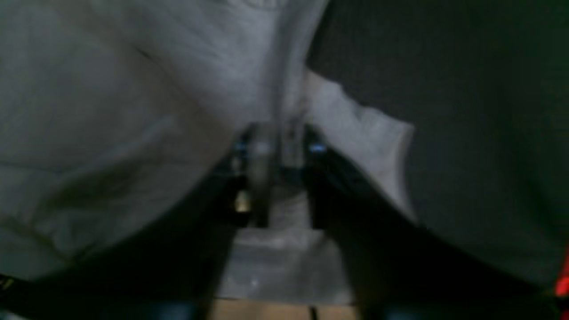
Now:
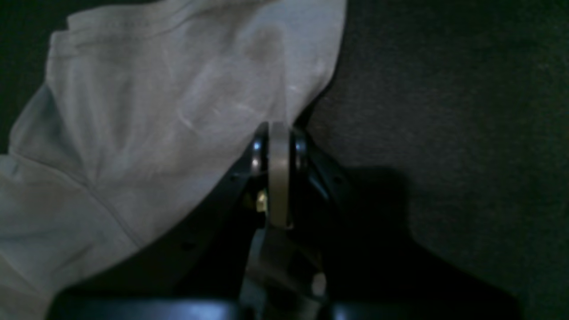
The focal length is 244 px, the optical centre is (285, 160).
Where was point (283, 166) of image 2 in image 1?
moved
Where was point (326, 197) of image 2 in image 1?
on the gripper
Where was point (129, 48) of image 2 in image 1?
out of view
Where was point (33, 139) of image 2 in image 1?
out of view
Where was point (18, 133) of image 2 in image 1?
out of view
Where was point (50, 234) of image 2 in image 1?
out of view
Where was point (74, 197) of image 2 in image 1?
out of view
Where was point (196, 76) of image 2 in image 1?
out of view
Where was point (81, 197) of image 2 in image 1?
out of view
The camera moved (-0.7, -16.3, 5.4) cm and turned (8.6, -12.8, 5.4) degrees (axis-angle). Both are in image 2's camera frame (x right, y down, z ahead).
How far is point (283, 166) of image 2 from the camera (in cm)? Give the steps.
In image 1: it moved, so can't triangulate
Estimated depth ≈ 8.8 cm
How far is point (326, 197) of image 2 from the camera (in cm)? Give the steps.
In image 1: it moves with the camera, so can't triangulate
Estimated depth ≈ 7.7 cm
